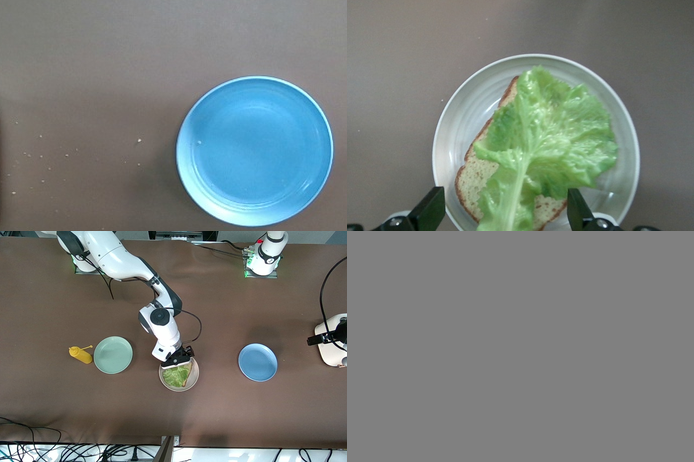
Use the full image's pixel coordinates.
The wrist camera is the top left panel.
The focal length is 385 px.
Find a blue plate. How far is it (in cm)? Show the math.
Pixel: (256, 151)
Edge pixels: (176, 151), (333, 151)
Apparent size = 333 − 176 = 157 px
Real size ≈ 19.9 cm
Distance = focal length × real size ÷ apparent size = 385 × 19.9 ÷ 157 = 48.8 cm
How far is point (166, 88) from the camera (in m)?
0.498
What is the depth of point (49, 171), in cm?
53.7
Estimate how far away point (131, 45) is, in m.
0.485
